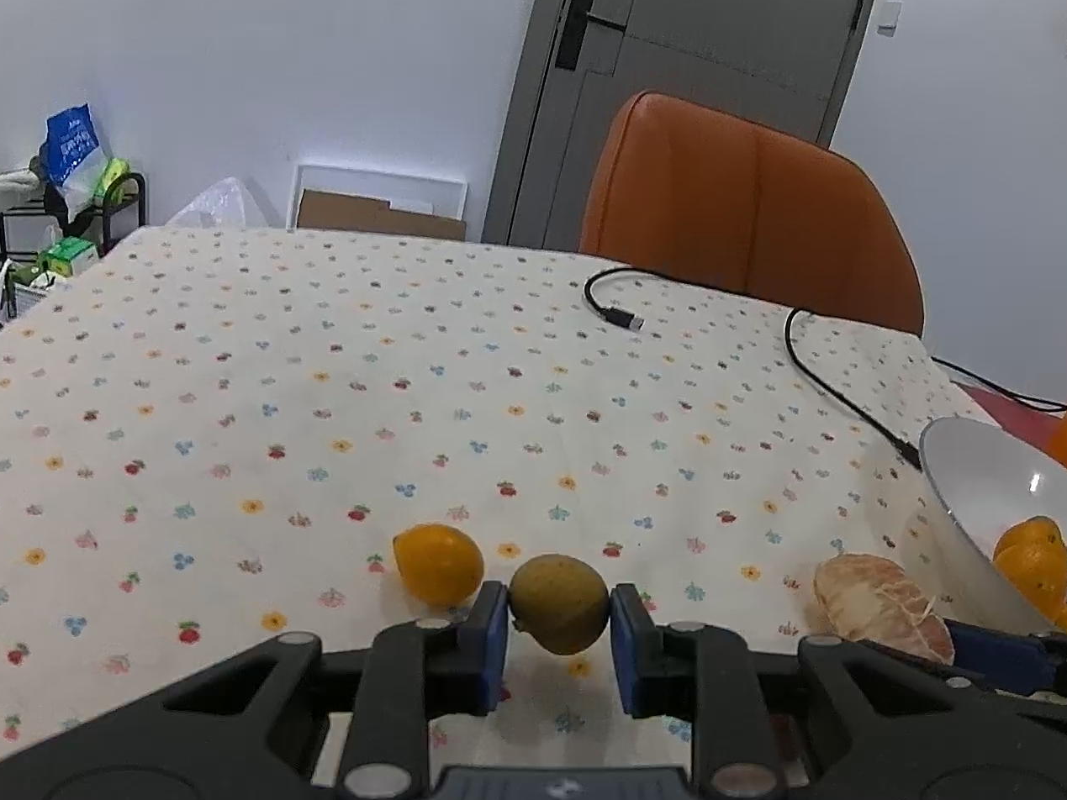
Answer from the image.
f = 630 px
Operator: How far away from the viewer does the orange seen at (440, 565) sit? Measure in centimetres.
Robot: 16.7cm
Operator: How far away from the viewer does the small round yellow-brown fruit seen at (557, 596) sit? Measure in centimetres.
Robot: 13.7cm
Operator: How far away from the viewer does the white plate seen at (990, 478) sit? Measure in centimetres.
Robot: 29.8cm
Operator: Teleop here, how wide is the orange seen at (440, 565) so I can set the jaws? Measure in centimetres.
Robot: 2.4cm
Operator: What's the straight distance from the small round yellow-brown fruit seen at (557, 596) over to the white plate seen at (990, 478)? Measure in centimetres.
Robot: 29.4cm
